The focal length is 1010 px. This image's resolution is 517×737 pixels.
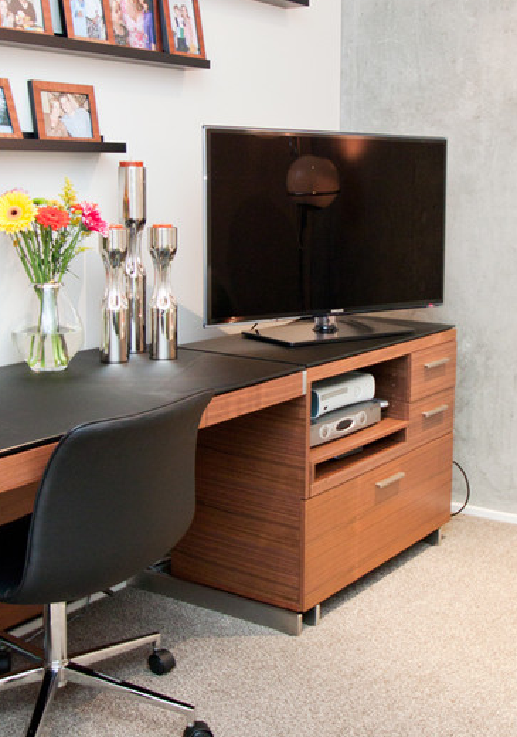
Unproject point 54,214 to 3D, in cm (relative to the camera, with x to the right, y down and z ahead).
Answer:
(-50, -38, 248)

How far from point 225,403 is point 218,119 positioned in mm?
1283

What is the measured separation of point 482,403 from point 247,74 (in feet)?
4.86

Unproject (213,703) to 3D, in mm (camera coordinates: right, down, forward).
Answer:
(-106, 802, 2491)

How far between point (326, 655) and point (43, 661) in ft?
2.50

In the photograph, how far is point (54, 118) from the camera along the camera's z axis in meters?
2.70

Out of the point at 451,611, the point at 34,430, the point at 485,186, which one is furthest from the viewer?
the point at 485,186

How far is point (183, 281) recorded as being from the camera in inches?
129

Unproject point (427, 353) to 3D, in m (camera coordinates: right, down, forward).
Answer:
(0.56, -0.05, 3.30)

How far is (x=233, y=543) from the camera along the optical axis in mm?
2956

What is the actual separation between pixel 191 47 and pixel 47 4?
0.56m

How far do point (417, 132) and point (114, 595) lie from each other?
6.50ft

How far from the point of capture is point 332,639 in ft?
9.24

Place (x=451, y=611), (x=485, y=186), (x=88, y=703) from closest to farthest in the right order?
1. (x=88, y=703)
2. (x=451, y=611)
3. (x=485, y=186)

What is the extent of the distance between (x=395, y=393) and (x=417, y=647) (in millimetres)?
833

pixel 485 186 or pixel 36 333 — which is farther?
pixel 485 186

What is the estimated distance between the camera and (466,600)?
3058mm

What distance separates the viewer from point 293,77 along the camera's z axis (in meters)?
3.65

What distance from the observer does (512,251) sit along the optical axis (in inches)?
142

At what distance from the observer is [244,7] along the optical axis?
337 centimetres

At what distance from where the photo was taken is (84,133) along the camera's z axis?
278 centimetres

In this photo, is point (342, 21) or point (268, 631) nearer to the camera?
point (268, 631)

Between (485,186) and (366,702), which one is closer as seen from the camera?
(366,702)
